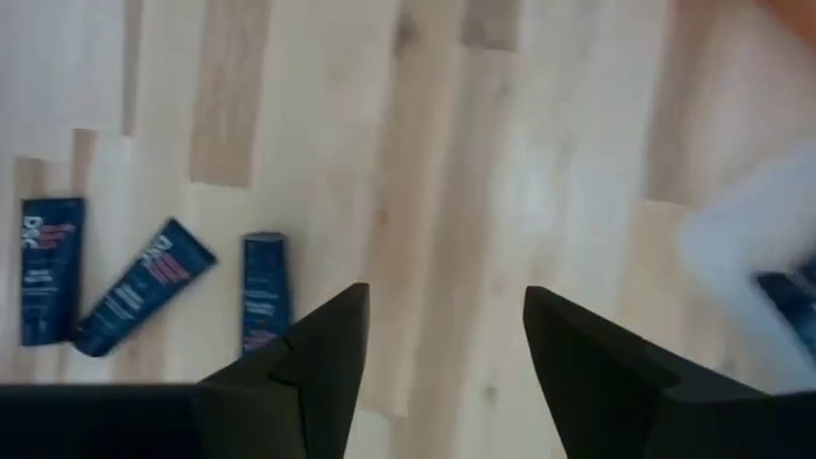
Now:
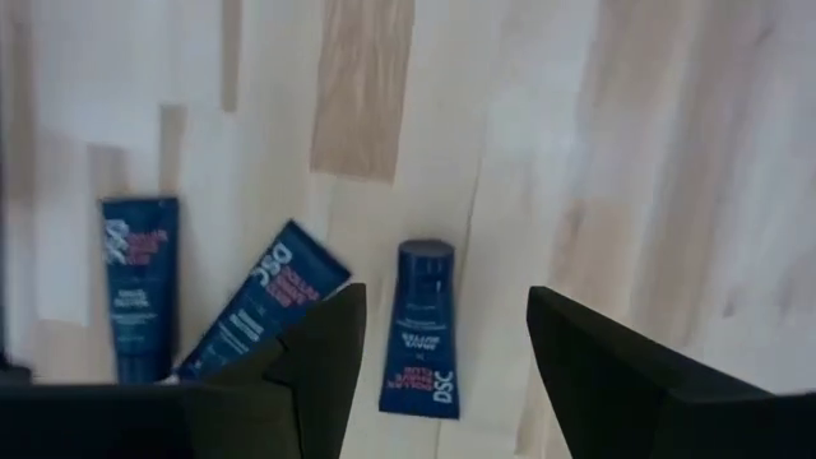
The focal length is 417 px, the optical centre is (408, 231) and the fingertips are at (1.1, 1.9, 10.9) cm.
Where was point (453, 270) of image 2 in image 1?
[286, 254]
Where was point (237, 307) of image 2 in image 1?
[123, 283]
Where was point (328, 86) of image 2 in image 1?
[201, 119]
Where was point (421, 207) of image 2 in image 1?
[268, 207]
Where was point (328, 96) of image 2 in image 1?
[201, 126]
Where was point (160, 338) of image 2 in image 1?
[60, 307]
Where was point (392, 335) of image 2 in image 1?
[242, 304]
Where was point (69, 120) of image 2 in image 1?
out of view
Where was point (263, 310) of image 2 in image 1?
[144, 285]
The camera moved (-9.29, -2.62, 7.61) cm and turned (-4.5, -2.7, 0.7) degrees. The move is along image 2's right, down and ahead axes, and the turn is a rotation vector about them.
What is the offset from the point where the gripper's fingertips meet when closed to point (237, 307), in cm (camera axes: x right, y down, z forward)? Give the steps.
In image 1: (123, 283)
Lens distortion: small
Without the rotation = (123, 283) rotated by (4.5, 2.7, -0.7) degrees = (153, 252)
Disparity in x = 153 - 237 = -84 px
Pixels from centre = 153 - 408 = -255 px
Depth = (focal length * move right - pixels from centre * move ahead) / disparity = (417 * (-9.29) - (-255) * 7.61) / (-84) = (-3873.93 - (-1940.55)) / (-84) = -1933.38 / (-84) = 23.0 cm
Right of the camera = (x - centre x) * depth / focal length = (237 - 408) * 23.0 / 417 = -9.4 cm
Down from the camera = (y - centre y) * depth / focal length = (307 - 231) * 23.0 / 417 = 4.2 cm
From the fingertips = (right, down, depth) - fingertips = (-9.4, 4.2, 23.0) - (1.1, 1.9, 10.9) = (-10.5, 2.3, 12.1) cm
Between the fingers? no
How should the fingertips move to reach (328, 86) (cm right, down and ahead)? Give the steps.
In image 1: (201, 119)
Lens distortion: small
Without the rotation = (201, 119) rotated by (4.5, 2.7, -0.7) degrees = (219, 88)
Disparity in x = 219 - 328 = -109 px
Pixels from centre = 219 - 408 = -189 px
Depth = (focal length * move right - pixels from centre * move ahead) / disparity = (417 * (-9.29) - (-189) * 7.61) / (-109) = (-3873.93 - (-1438.29)) / (-109) = -2435.64 / (-109) = 22.3 cm
Right of the camera = (x - centre x) * depth / focal length = (328 - 408) * 22.3 / 417 = -4.3 cm
Down from the camera = (y - centre y) * depth / focal length = (86 - 231) * 22.3 / 417 = -7.8 cm
From the fingertips = (right, down, depth) - fingertips = (-4.3, -7.8, 22.3) - (1.1, 1.9, 10.9) = (-5.4, -9.7, 11.4) cm
Between the fingers? no
